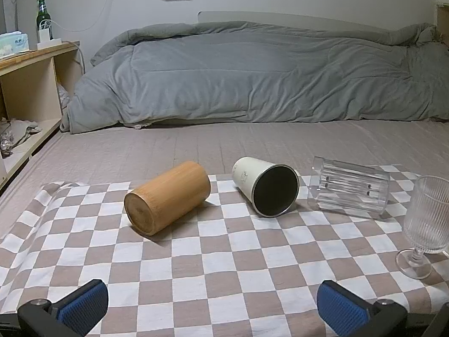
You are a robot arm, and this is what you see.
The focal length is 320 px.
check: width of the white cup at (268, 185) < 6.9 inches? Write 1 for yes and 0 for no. 1
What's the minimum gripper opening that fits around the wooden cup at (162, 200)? 2.6 inches
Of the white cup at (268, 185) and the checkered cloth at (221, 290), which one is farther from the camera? the white cup
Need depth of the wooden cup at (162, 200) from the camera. 17.0 inches
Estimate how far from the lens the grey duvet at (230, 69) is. 43.1 inches
